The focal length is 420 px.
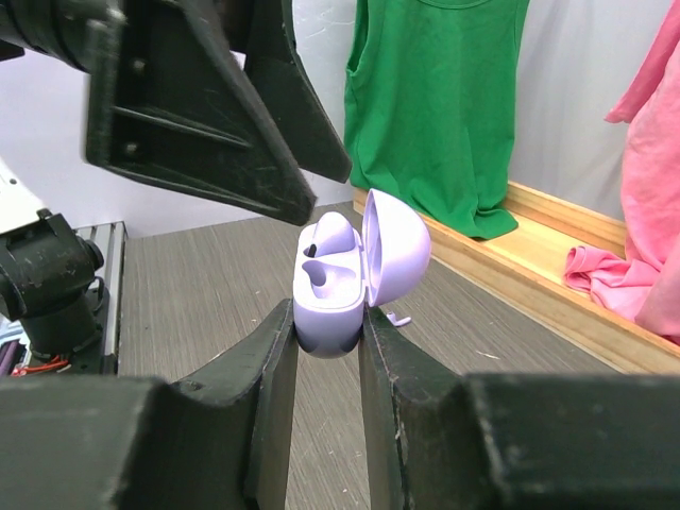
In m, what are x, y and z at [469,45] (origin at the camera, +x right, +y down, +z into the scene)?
(0.198, -0.315, 0.608)

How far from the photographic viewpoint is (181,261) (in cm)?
61.4

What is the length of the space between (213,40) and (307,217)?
69 mm

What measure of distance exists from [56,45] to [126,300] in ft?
1.345

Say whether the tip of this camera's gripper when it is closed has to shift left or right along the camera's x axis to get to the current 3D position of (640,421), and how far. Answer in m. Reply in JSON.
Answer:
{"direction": "right", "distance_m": 0.025}

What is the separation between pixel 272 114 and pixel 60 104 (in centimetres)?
54.4

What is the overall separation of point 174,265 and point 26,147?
0.290 meters

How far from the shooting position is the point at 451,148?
2.160 feet

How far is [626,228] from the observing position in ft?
1.903

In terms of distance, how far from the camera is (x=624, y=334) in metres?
0.408

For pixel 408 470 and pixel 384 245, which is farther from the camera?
pixel 384 245

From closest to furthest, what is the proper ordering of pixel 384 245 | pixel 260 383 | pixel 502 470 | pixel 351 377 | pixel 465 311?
pixel 502 470
pixel 260 383
pixel 384 245
pixel 351 377
pixel 465 311

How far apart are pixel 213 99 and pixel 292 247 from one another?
0.498 m

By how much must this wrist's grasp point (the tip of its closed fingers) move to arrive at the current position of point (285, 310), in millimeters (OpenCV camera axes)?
(-13, -2, -17)

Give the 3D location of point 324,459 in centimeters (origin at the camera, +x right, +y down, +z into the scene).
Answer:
(-0.8, 16.7, 34.7)

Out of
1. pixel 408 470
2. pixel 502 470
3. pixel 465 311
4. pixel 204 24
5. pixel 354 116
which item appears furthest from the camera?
pixel 354 116

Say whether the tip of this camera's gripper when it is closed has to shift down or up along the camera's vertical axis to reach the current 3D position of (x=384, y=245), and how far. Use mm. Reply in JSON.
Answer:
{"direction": "up", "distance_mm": 21}

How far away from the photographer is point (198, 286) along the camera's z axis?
1.837 ft

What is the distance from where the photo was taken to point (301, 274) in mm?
122

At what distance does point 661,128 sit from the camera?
1.589 ft

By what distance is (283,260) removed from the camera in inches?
24.16

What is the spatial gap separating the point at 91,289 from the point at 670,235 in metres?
0.733

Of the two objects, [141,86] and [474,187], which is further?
[474,187]

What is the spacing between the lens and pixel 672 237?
1.685 ft

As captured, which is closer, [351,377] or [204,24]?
[204,24]

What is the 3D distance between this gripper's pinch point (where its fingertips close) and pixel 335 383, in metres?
0.289

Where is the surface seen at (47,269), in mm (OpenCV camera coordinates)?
(-260, 9, 375)
